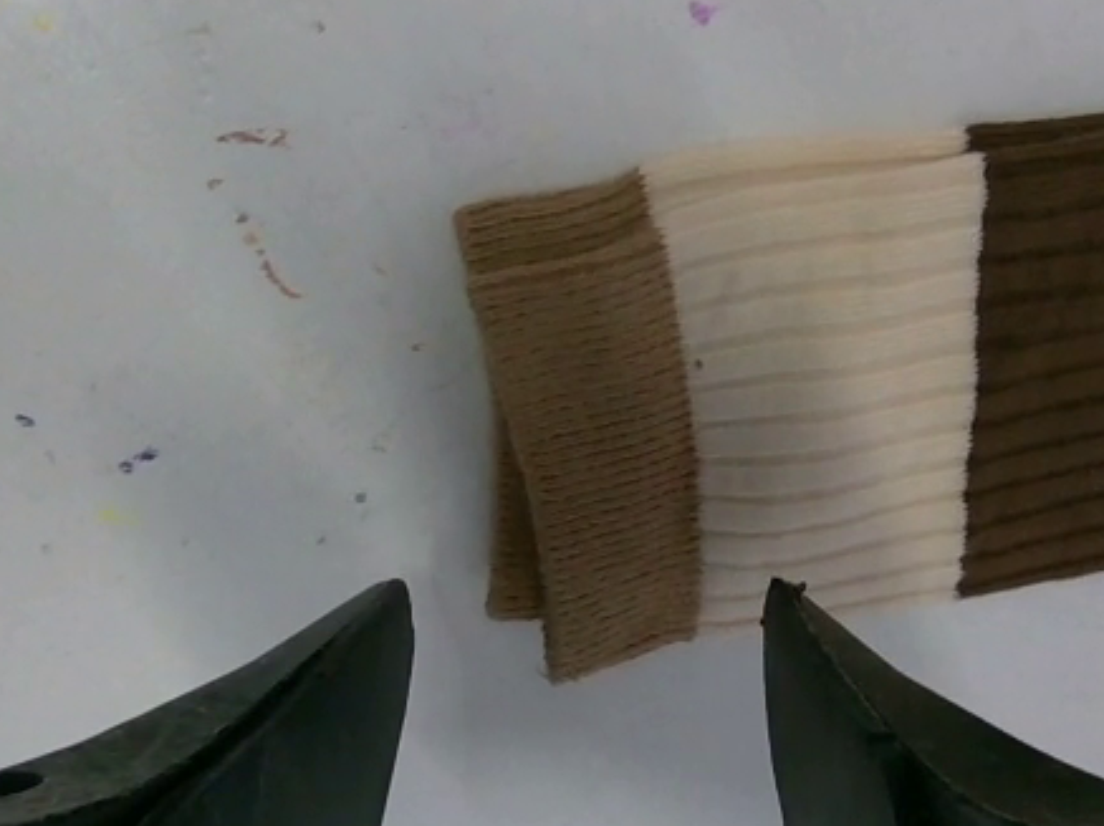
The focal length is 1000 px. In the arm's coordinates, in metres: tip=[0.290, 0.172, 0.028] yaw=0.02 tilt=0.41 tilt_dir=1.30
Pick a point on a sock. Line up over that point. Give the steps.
Sock: at (938, 365)
Spot straight below the gripper: (576, 558)
Gap right in the picture ≈ 0.059 m
Gap up in the picture ≈ 0.029 m
Picture right, in the arm's axes = (cos(yaw), sin(yaw)) = (cos(0.02), sin(0.02)) = (1.000, 0.020)
Picture up, in the arm's axes = (-sin(yaw), cos(yaw)) = (-0.020, 1.000)
Move = gap right × picture right + gap up × picture up = 0.059 × (1.000, 0.020) + 0.029 × (-0.020, 1.000) = (0.058, 0.030) m
Target = tip + move = (0.290, 0.172) + (0.058, 0.030) = (0.348, 0.202) m
Distance to move = √(0.058² + 0.030²) = 0.065 m
Already lined up (within 0.02 m)? 0.065 ≥ 0.02, so no
